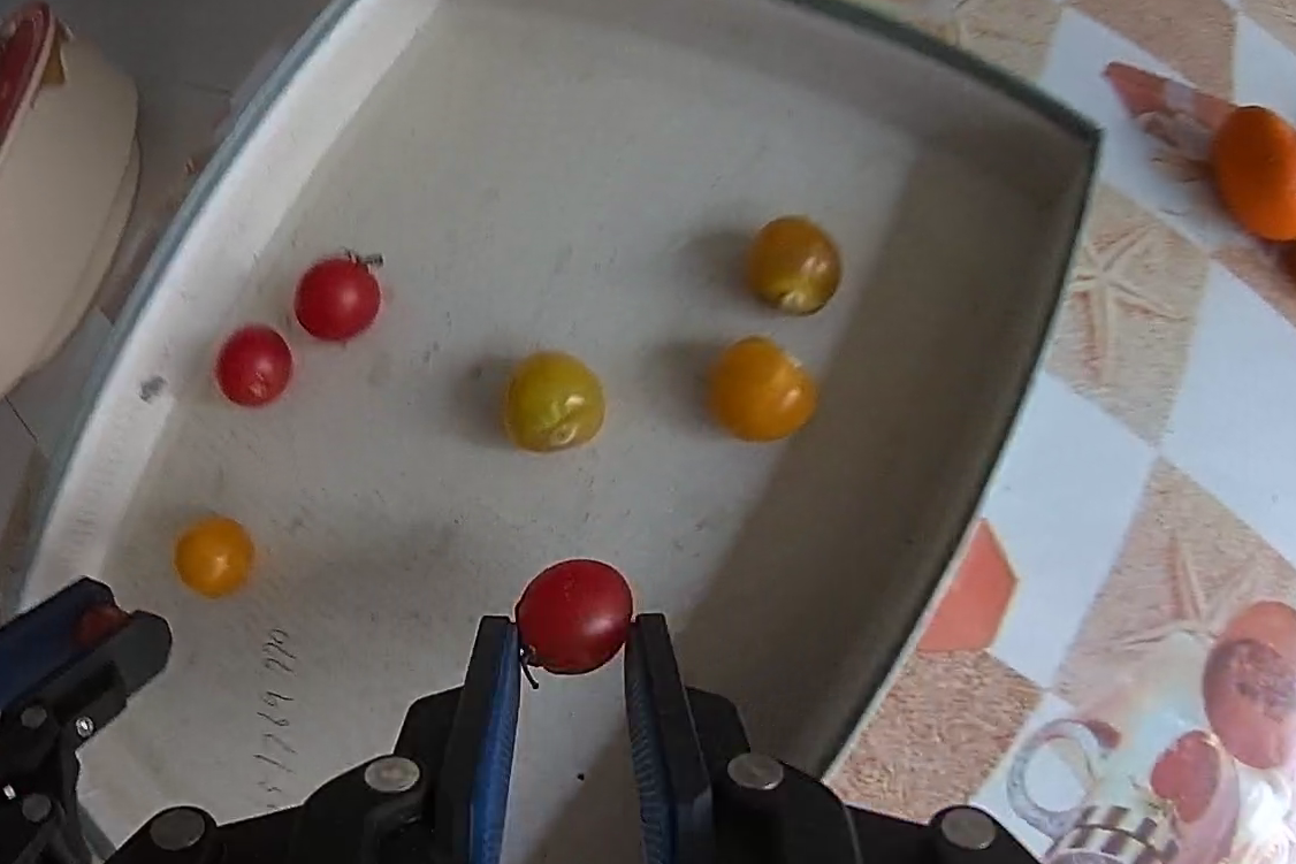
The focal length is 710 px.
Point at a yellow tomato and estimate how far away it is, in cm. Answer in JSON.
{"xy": [556, 396], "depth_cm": 14.6}
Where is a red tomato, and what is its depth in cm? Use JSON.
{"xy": [574, 613], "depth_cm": 11.1}
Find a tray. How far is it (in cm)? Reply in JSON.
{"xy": [556, 130], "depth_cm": 18.0}
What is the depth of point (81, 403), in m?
0.17
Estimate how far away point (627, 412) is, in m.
0.16
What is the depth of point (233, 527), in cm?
17.2
